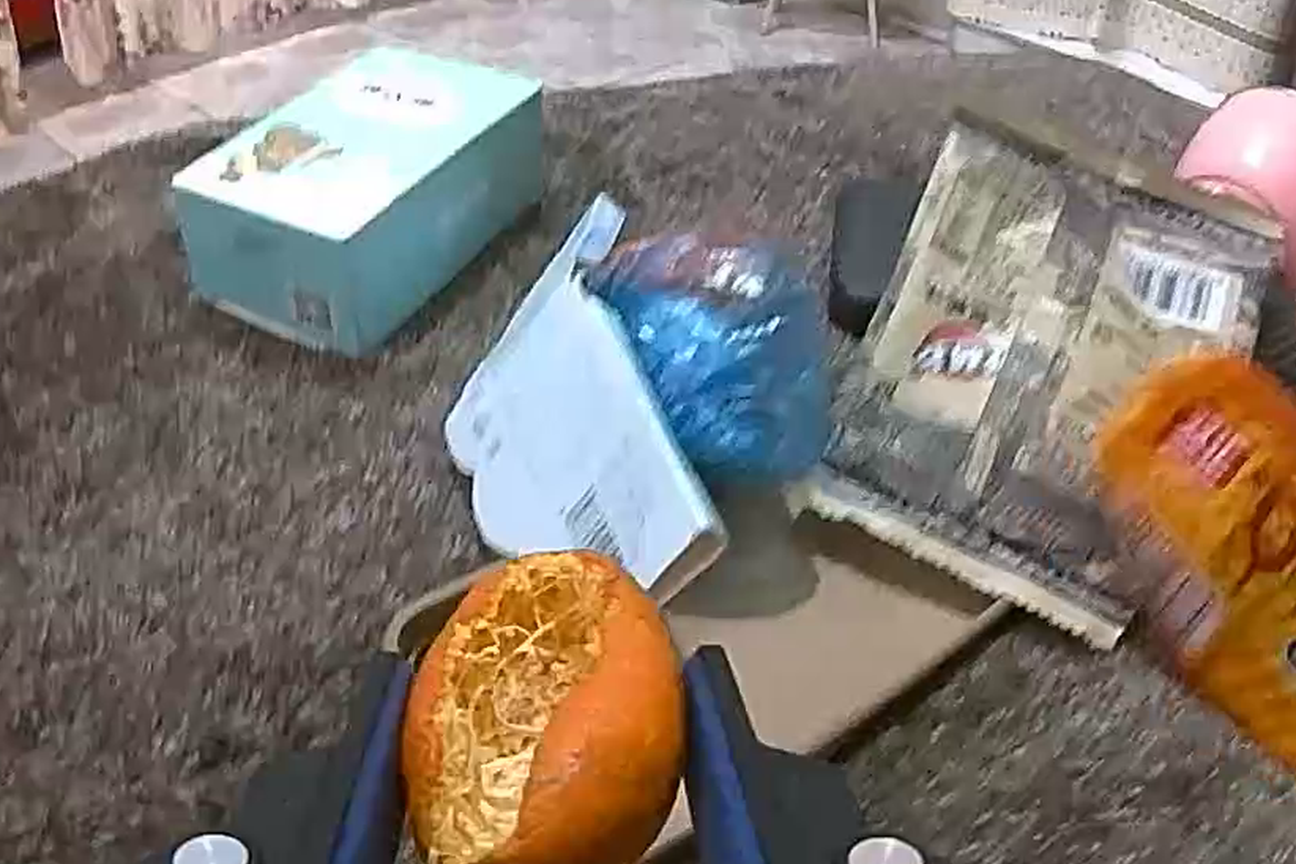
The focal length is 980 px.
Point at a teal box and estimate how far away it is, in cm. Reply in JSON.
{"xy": [320, 223], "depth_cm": 25.7}
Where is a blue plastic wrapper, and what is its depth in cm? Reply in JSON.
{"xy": [722, 322], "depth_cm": 21.4}
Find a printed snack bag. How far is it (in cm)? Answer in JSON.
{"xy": [1266, 571], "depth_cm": 16.3}
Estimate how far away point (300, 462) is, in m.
0.248
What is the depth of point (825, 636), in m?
0.201
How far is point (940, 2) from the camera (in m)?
2.209
